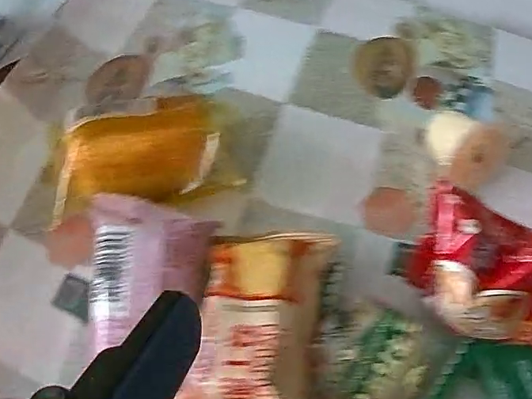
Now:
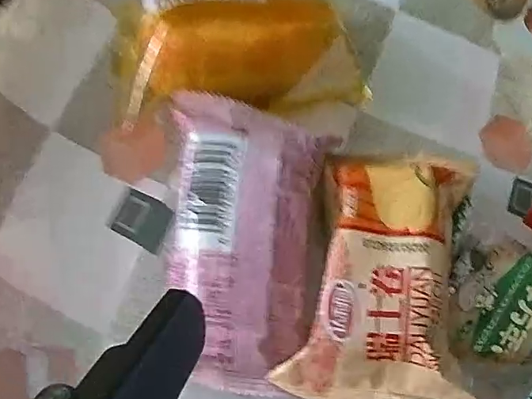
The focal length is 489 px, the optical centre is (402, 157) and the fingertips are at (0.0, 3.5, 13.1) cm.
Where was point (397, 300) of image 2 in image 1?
[248, 351]
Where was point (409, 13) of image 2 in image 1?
[296, 103]
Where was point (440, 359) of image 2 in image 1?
out of view
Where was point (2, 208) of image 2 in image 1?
out of view
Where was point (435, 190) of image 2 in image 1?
[295, 259]
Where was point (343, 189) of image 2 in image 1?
[213, 264]
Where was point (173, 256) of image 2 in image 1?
[92, 323]
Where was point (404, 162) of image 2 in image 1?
[266, 238]
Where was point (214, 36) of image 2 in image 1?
[111, 147]
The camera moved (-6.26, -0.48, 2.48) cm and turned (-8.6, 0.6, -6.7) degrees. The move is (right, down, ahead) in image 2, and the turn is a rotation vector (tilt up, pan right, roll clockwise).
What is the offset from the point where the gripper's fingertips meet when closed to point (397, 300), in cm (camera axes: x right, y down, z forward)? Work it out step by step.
Match in image 1: (248, 351)
Lens distortion: too large to triangulate
Depth: about 14.5 cm
Right of the camera = (x - centre x) * depth / focal length = (397 - 402) * 14.5 / 489 = -0.1 cm
Down from the camera = (y - centre y) * depth / focal length = (300 - 157) * 14.5 / 489 = 4.2 cm
Offset = (right, down, depth) - fingertips = (-0.1, 4.2, 14.5) - (0.0, 3.5, 13.1) = (-0.1, 0.7, 1.4) cm
Would the fingertips close on that exact spot? maybe
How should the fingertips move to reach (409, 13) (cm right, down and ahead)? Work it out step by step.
Match in image 1: (296, 103)
Lens distortion: small
Corrected for the turn = (296, 103) rotated by (8.6, -0.6, 6.7) degrees = (299, 14)
Disparity in x = 299 - 409 = -110 px
Pixels from centre = 299 - 402 = -103 px
Depth = (focal length * move right - pixels from centre * move ahead) / disparity = (489 * (-6.26) - (-103) * 2.48) / (-110) = (-3061.14 - (-255.44)) / (-110) = -2805.7 / (-110) = 25.5 cm
Right of the camera: about 0.4 cm
Down from the camera: about -7.8 cm
Offset = (right, down, depth) - fingertips = (0.4, -7.8, 25.5) - (0.0, 3.5, 13.1) = (0.4, -11.3, 12.4) cm
Would the fingertips close on that exact spot? no
